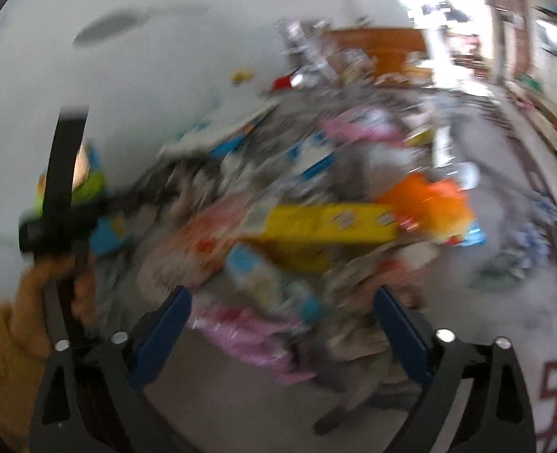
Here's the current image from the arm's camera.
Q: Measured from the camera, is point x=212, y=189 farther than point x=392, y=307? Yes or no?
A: yes
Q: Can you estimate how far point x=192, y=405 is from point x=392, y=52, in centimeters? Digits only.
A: 90.5
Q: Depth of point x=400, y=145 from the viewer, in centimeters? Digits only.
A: 22.4
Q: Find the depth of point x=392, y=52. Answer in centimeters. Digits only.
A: 52.0
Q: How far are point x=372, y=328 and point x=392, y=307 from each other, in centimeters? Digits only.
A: 6.4
